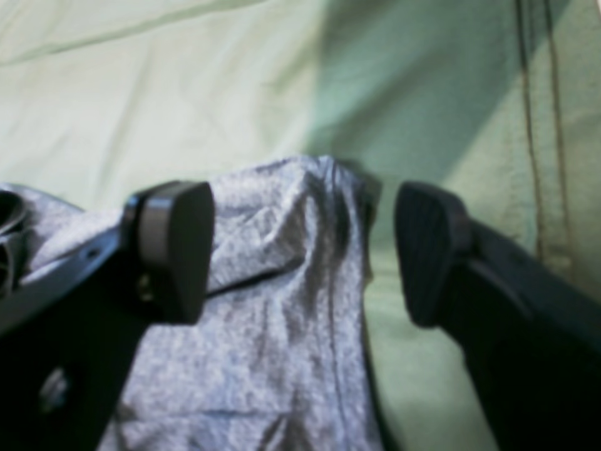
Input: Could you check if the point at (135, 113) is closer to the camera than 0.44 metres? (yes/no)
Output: Yes
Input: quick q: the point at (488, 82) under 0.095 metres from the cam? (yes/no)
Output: No
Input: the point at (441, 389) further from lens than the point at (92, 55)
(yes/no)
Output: No
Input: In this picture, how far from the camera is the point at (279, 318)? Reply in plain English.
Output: Its depth is about 0.196 metres.
